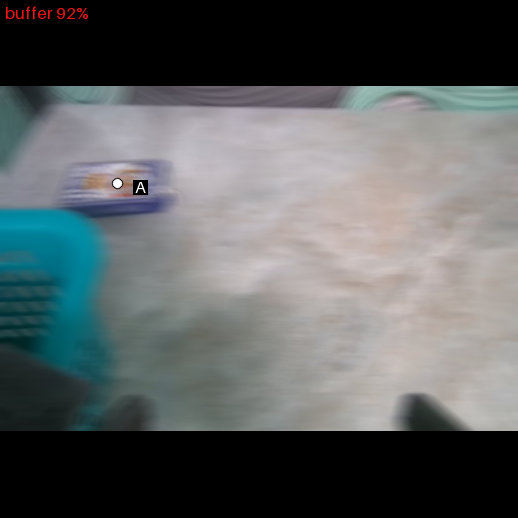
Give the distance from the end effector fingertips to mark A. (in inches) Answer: 10.3 inches
